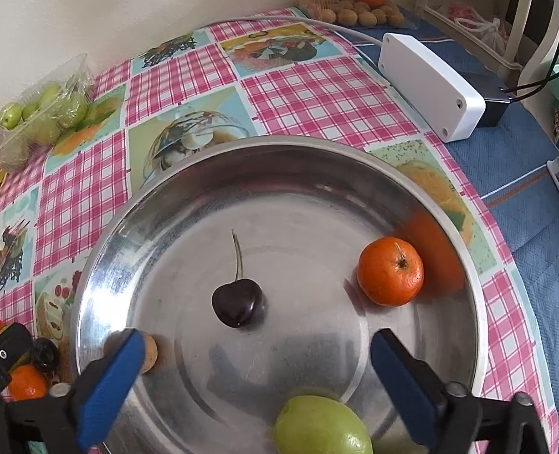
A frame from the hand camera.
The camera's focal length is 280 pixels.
(1) Find the distance between the point at (157, 405) and the camera. [cm]
Solution: Approx. 13.5 centimetres.
(2) Need to know the nearer one: the point at (258, 343) or the point at (330, 216).
Solution: The point at (258, 343).
(3) What's the depth to the point at (375, 232) (cm)?
Solution: Approx. 16.8 centimetres.
(4) Work out how far the point at (399, 353) is from the camera's viewpoint. [cm]
Solution: Approx. 8.5 centimetres.
(5) The point at (197, 167) is how far from the camera (cm)?
Solution: Approx. 17.0 centimetres.
(6) From the camera, how far is the point at (417, 274) (cm)?
Solution: Approx. 13.2 centimetres.
(7) Tell me how far it is between the point at (157, 405) and the point at (197, 167). [cm]
Solution: Approx. 15.4 centimetres.
